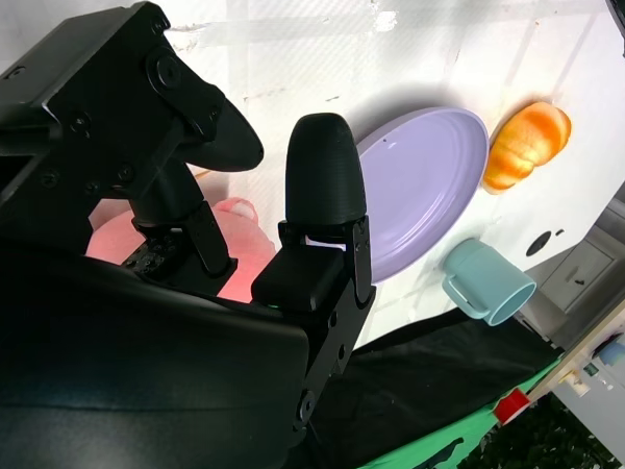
Q: how far away is pixel (433,427) from the camera in this shot
a. 864 mm b. 443 mm
A: a
Q: Find which of pixel (546,342) and pixel (624,415) lies farther from the camera.
a. pixel (546,342) b. pixel (624,415)
A: b
Q: In this photo, does pixel (408,45) lie less than 100 mm from the point the shot was taken from?
a. No b. Yes
A: a
